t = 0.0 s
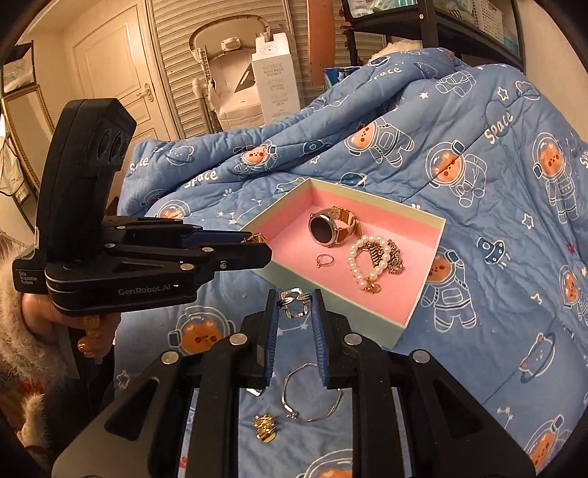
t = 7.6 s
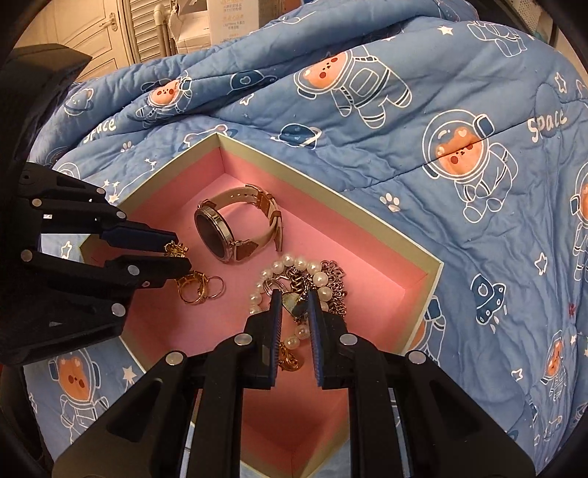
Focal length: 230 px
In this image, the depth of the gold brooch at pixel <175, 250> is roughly 0.143 metres.
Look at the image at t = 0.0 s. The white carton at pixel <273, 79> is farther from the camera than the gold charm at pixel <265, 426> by 0.388 metres.
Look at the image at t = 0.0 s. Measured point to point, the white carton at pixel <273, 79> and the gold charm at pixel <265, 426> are 0.712 metres apart.
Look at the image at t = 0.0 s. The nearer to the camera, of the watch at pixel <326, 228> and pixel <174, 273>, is pixel <174, 273>.
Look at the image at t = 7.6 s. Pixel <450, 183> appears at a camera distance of 0.162 metres.
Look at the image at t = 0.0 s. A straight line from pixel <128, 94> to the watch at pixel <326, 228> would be 2.314 metres long.
